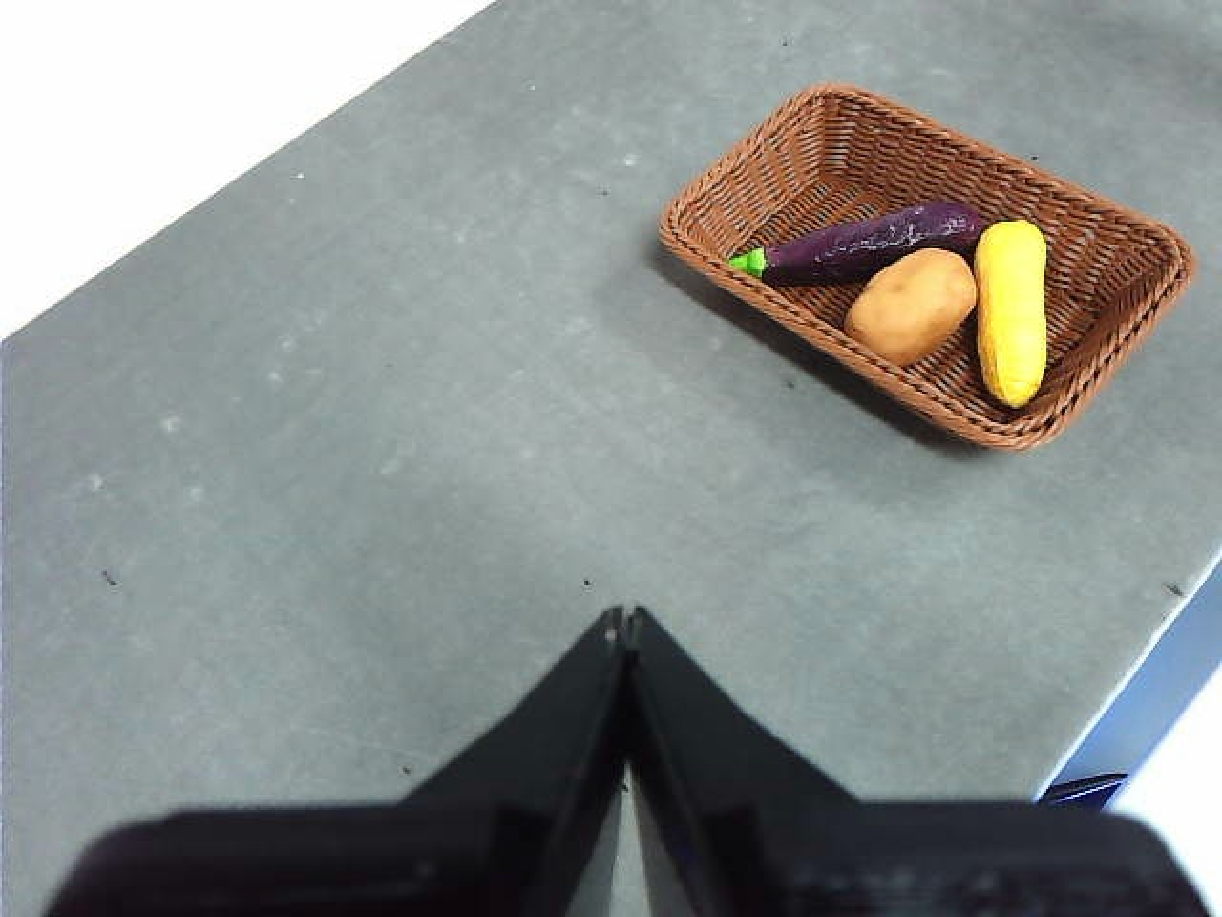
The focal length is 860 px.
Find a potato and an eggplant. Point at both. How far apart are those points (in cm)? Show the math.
Potato: at (913, 304), depth ≈ 51.6 cm
Eggplant: at (850, 249), depth ≈ 56.8 cm
Offset across the image ≈ 5.1 cm
Depth offset = 56.8 - 51.6 = 5.2 cm
Straight-line distance = √(offset across the image² + depth offset²) = √(5.1² + 5.2²) = 7.3 cm
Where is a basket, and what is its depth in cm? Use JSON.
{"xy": [842, 153], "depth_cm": 65.4}
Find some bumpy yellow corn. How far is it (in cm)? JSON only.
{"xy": [1012, 249], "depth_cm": 53.1}
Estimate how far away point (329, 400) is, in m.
0.639
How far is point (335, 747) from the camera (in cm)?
50.4
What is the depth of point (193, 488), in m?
0.615
